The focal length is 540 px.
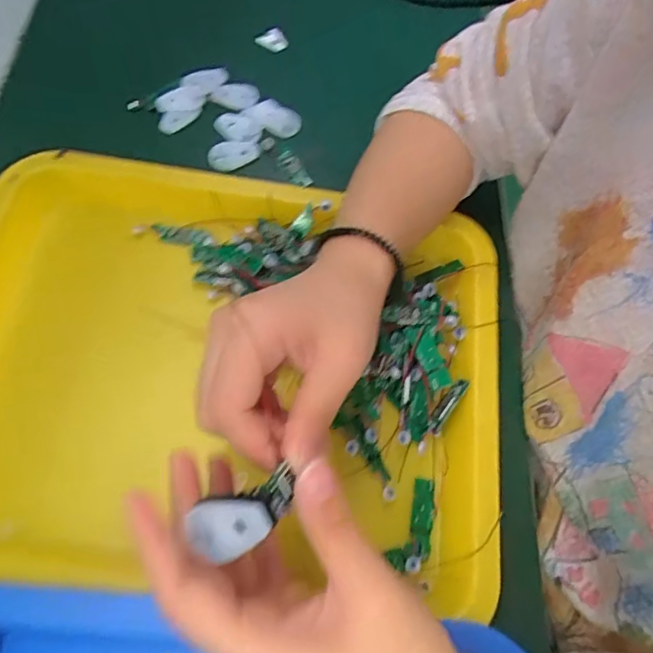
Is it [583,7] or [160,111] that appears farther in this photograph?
[160,111]

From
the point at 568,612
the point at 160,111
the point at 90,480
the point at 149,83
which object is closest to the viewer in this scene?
the point at 90,480

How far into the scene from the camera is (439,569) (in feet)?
0.953

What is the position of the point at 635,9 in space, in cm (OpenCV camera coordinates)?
(13.0, -13.4, 23.0)

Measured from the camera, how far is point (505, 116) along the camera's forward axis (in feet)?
1.012

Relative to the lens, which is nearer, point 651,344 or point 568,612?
point 651,344

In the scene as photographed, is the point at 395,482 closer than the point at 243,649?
No

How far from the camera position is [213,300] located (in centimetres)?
35.4

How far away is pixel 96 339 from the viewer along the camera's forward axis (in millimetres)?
341

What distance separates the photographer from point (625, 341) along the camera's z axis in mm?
266

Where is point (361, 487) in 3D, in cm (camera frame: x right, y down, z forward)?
(2.0, 9.3, 31.4)

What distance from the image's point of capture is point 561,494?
12.71 inches

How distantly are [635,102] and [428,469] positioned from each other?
0.706 ft

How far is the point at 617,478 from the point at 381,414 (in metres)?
0.128

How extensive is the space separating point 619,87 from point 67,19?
68.3 centimetres

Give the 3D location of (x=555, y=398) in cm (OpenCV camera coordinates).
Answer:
(13.1, 4.2, 31.4)

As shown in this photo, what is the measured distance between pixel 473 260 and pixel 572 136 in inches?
4.00

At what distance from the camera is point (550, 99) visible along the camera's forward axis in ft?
0.941

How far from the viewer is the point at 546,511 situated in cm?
34.2

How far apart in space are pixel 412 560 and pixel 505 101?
0.259 m

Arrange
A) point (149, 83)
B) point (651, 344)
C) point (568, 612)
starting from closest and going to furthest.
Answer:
1. point (651, 344)
2. point (568, 612)
3. point (149, 83)

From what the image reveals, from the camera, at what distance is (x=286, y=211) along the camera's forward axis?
1.197 feet

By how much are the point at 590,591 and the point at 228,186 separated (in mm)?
336
